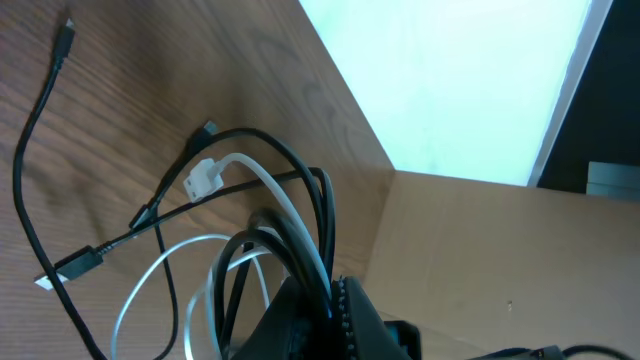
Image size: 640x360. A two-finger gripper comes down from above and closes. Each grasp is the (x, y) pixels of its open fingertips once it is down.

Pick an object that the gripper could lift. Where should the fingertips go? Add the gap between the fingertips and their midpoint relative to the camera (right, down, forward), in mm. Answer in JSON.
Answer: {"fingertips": [[237, 145], [238, 119]], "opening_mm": 32, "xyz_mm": [-106, -60, 407]}

